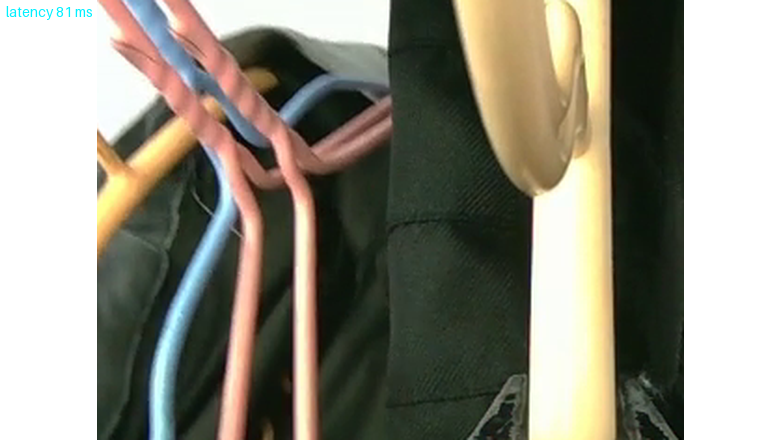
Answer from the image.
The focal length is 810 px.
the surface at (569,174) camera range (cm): 12
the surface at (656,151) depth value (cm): 16
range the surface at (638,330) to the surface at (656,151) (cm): 4
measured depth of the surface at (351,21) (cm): 52
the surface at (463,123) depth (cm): 17
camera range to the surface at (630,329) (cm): 16
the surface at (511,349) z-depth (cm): 16
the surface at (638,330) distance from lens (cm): 16
